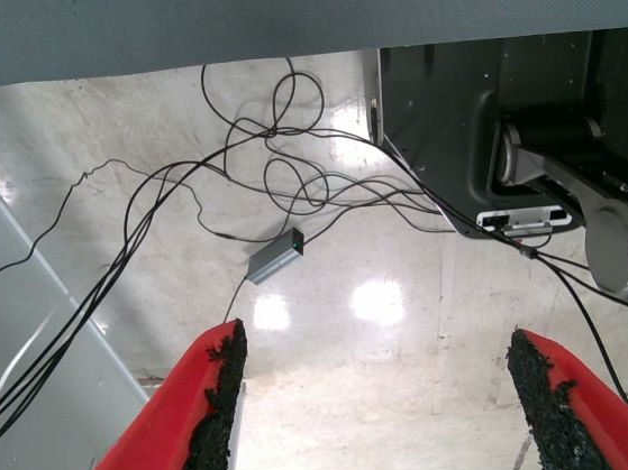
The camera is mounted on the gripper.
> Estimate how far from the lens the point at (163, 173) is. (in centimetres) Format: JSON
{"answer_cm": 126.0}
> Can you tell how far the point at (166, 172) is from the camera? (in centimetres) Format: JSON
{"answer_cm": 125.8}
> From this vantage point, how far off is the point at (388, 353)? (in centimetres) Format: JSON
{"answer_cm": 184.9}
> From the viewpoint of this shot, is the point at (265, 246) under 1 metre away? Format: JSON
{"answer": false}
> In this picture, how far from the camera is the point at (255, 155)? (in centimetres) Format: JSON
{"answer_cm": 122.1}
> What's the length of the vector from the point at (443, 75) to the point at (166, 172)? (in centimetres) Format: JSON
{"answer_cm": 81.3}
